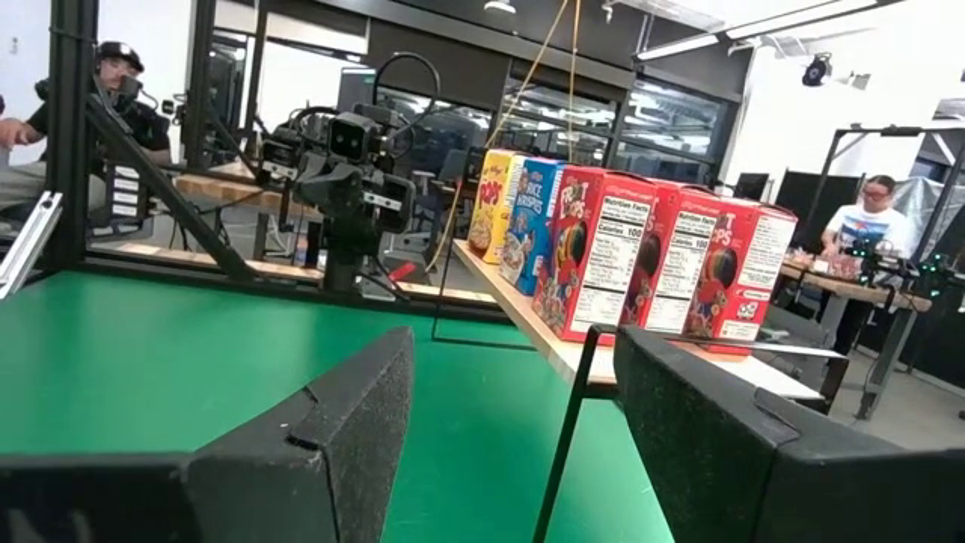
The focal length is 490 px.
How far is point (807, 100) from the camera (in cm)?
433.2
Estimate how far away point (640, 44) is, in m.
4.297
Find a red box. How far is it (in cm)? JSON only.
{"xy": [605, 201], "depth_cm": 32.9}
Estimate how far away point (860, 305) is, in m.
3.005
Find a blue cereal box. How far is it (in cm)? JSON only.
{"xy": [528, 242], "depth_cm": 47.0}
